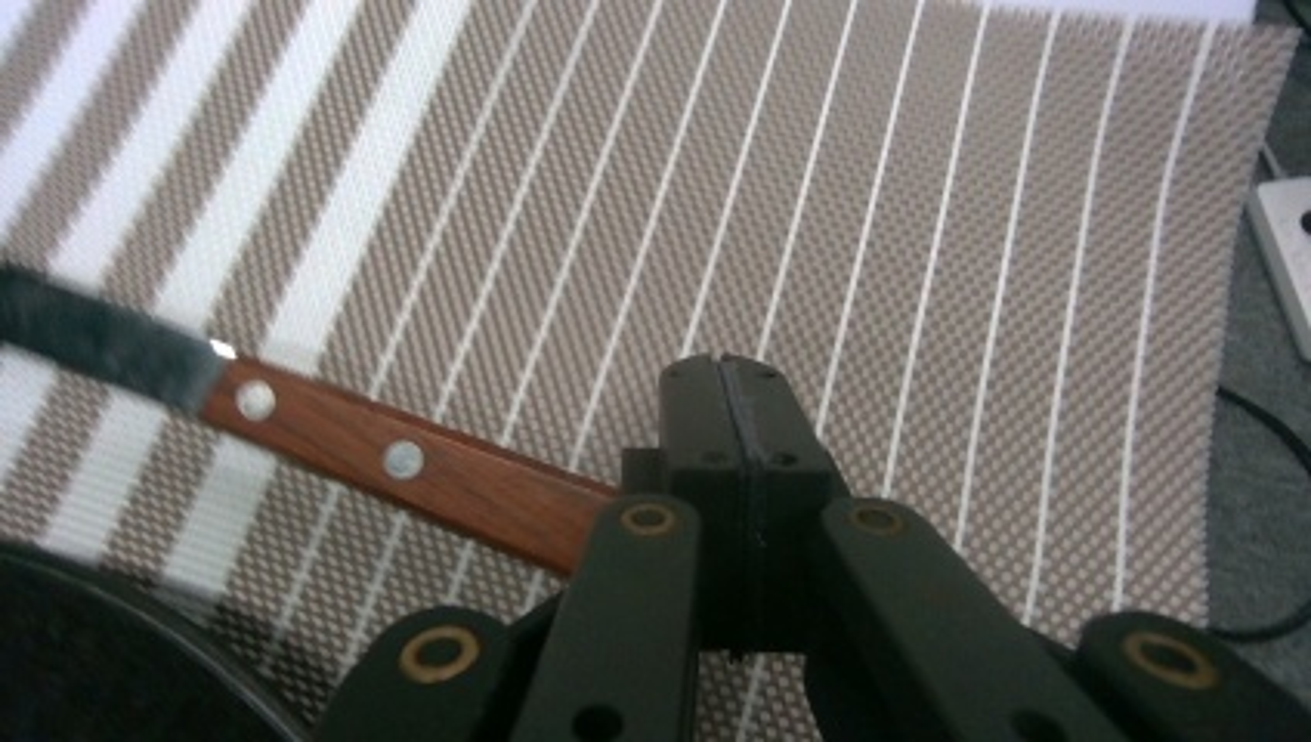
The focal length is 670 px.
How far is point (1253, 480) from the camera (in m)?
0.781
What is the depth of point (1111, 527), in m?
0.111
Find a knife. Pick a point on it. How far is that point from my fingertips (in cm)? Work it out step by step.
Where the fingertips would meet: pixel (707, 409), depth ≈ 11.2 cm
Knife: pixel (493, 493), depth ≈ 10.2 cm
Forward = object depth - fingertip depth = 10.2 - 11.2 = -1.0 cm
Right of the fingertips ≈ -3.3 cm
Down from the fingertips ≈ 1.2 cm
Total distance = √(forward² + right² + down²) = √((-1.0)² + (-3.3)² + 1.2²) = 3.7 cm
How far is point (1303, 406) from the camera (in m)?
0.798
